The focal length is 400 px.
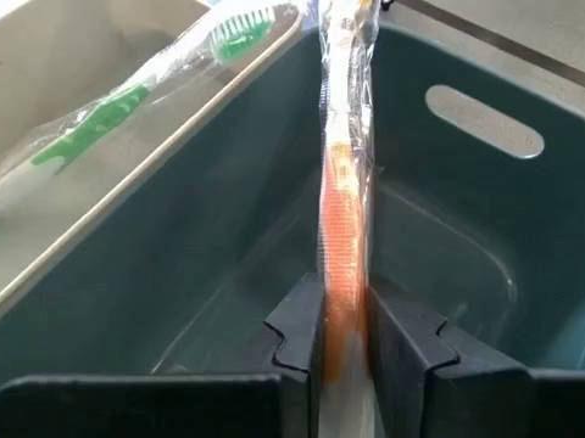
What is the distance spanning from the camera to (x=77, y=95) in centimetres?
23.1

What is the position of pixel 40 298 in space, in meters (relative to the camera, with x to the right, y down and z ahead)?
(-0.068, 0.021, 0.109)

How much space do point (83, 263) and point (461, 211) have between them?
15.5 cm

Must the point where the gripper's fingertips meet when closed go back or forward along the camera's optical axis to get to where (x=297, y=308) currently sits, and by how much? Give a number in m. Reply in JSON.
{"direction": "back", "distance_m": 0.028}

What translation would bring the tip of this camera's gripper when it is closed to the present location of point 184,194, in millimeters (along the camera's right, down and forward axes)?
(-51, -27, 26)

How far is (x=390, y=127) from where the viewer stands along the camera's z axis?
0.174 meters

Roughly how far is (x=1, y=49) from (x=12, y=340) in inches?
6.19

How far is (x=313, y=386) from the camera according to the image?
7.1cm

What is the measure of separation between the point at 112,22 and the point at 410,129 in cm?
18.0

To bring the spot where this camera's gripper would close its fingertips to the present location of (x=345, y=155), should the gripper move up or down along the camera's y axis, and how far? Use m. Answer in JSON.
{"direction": "up", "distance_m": 0.036}

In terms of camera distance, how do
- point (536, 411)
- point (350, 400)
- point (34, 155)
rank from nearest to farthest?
point (536, 411) → point (350, 400) → point (34, 155)

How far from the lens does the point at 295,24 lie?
14.7 cm

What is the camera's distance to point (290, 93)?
154 millimetres

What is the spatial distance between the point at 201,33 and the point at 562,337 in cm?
17.4

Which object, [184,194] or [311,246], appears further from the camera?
[311,246]

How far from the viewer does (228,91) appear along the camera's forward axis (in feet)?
0.438

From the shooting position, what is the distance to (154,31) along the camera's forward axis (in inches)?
9.40

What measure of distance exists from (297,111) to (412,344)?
0.395 ft

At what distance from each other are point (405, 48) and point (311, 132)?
0.053 meters

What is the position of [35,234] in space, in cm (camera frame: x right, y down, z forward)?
(-12.6, 0.7, 19.9)

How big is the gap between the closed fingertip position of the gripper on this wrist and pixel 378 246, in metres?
0.081

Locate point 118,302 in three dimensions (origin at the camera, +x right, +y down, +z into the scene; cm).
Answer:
(-5.8, 2.8, 13.4)

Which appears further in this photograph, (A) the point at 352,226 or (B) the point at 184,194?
(B) the point at 184,194

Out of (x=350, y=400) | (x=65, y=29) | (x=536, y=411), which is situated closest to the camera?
(x=536, y=411)

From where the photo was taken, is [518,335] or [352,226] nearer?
[352,226]

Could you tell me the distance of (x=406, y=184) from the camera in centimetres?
19.3

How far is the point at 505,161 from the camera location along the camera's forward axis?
0.499 feet
